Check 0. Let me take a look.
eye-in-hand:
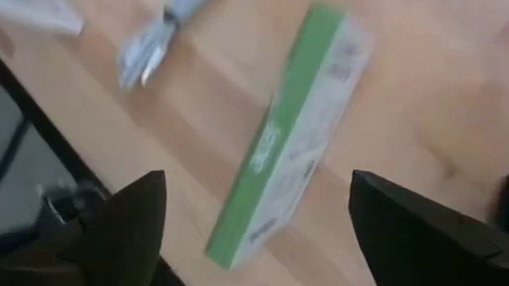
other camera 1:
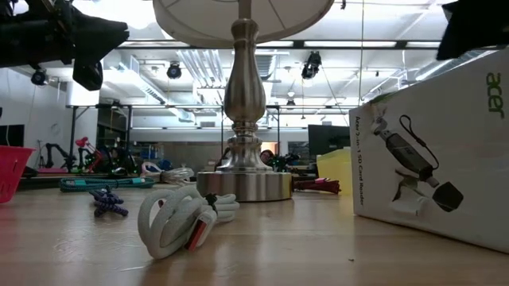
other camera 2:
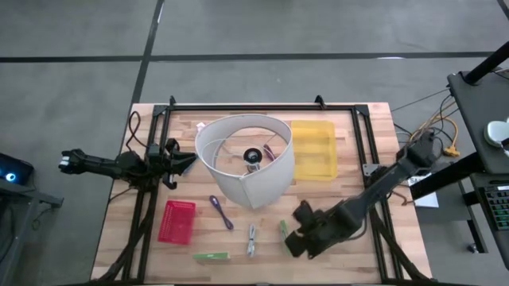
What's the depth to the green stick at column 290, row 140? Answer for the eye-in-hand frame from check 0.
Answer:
5.9 inches, roughly.
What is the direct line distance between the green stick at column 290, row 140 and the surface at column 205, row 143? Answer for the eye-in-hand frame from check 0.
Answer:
It comes to 4.5 inches.
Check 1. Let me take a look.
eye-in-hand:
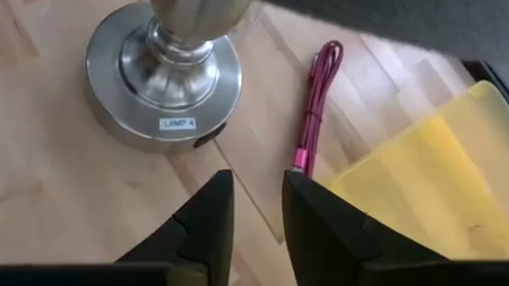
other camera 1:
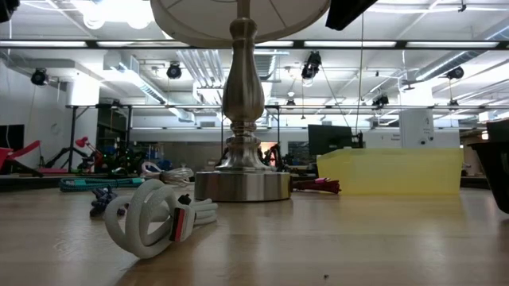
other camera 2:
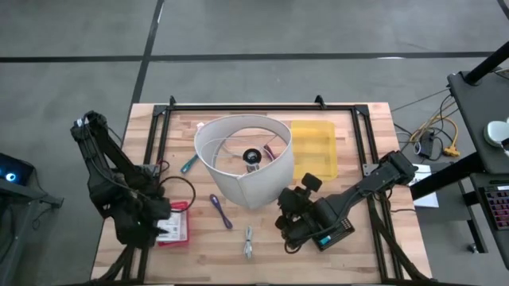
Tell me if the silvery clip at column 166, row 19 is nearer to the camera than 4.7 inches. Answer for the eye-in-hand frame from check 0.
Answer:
no
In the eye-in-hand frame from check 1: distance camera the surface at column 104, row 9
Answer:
Roughly 12.4 inches from the viewpoint.
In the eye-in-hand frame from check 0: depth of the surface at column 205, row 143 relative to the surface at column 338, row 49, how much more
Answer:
It's 4.2 inches deeper.
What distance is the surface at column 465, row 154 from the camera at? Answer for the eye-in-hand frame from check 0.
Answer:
7.5 inches or so.
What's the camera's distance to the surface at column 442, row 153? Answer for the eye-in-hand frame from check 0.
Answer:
Close to 7.6 inches.
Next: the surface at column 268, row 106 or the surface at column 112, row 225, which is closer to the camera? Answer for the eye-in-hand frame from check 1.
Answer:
The surface at column 112, row 225 is closest.
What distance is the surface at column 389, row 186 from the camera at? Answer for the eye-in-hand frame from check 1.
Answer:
15.1 inches from the camera.
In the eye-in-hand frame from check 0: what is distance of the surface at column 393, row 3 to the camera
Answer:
Depth: 7.8 inches.
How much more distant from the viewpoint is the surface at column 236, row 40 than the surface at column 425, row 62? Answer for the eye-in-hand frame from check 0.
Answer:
Around 1.6 inches deeper.
